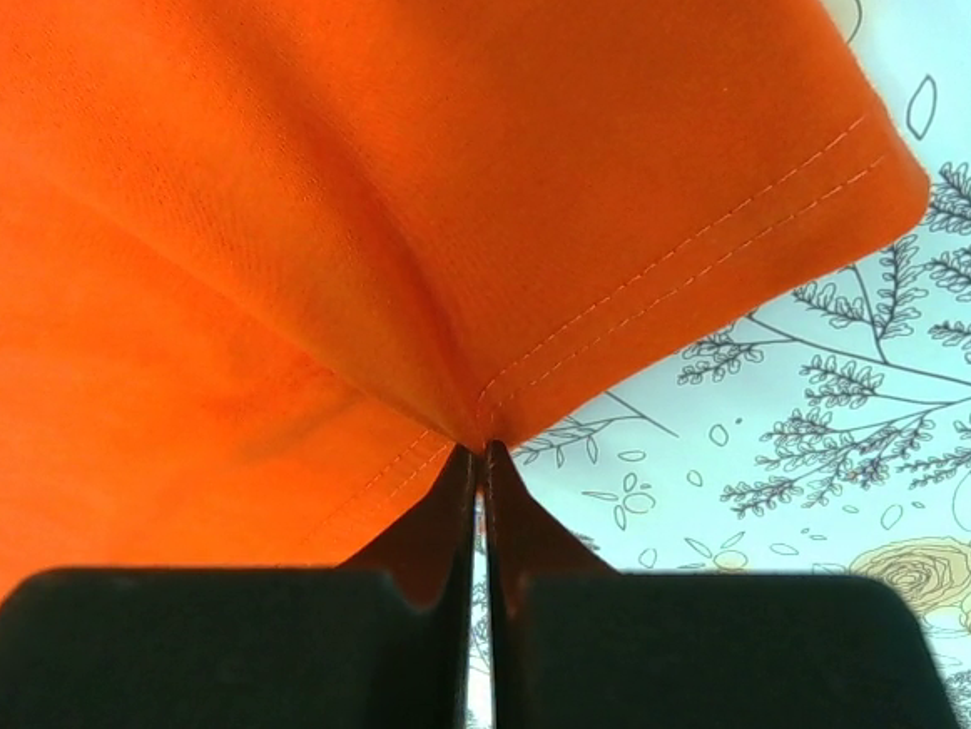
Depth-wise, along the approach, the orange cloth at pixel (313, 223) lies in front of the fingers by 1 centimeter.
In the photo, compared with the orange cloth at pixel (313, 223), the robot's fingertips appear lower.
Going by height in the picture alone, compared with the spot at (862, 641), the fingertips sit higher.
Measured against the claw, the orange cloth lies left.
